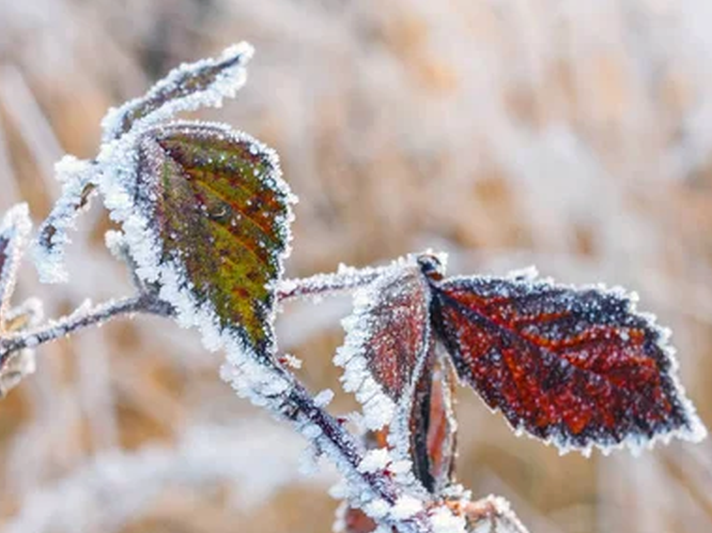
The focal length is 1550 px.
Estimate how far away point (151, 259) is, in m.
0.205
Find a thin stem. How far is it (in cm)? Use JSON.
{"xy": [62, 331], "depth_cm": 21.3}
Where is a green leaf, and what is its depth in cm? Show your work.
Pixel: (218, 222)
Edge pixels: (183, 122), (267, 355)
Span in pixels = sqrt((267 - 183)**2 + (355 - 122)**2) = 248 px
Physical span ~ 3.3 cm
Distance from the camera = focal length * physical span / span in pixels = 1550 * 3.3 / 248 = 20.6 cm
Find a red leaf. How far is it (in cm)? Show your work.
Pixel: (564, 361)
Edge pixels: (433, 301), (703, 428)
Span in pixels = sqrt((703 - 433)**2 + (428 - 301)**2) = 298 px
Physical span ~ 4.2 cm
Distance from the camera = focal length * physical span / span in pixels = 1550 * 4.2 / 298 = 21.8 cm
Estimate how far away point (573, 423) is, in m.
0.217
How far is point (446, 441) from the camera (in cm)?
21.9
